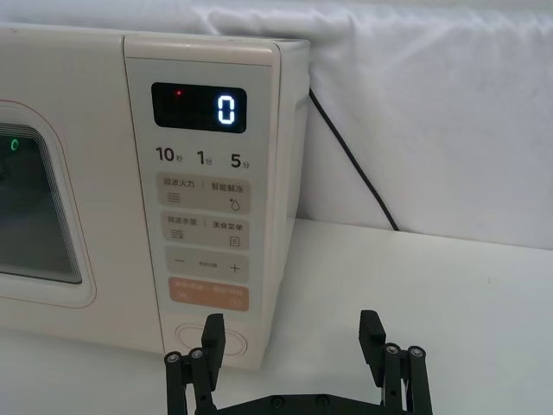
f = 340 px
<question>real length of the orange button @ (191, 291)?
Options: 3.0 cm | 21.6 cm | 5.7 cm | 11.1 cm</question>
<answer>5.7 cm</answer>
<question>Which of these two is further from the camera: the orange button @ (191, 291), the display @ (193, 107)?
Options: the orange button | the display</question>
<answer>the orange button</answer>
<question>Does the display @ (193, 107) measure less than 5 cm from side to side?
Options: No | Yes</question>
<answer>Yes</answer>
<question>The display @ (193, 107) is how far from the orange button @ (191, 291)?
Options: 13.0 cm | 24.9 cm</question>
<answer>13.0 cm</answer>
